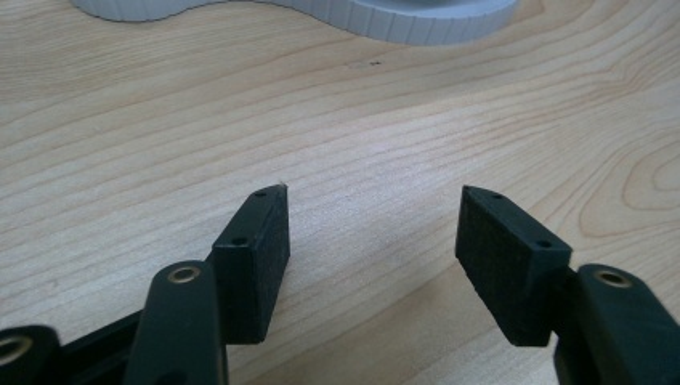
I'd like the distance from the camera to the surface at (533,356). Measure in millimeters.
108 mm
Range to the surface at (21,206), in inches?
4.2 in
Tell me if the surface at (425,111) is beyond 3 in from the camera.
Yes
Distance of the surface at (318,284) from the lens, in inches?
4.3 in
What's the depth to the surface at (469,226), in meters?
0.093 m
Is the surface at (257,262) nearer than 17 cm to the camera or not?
Yes
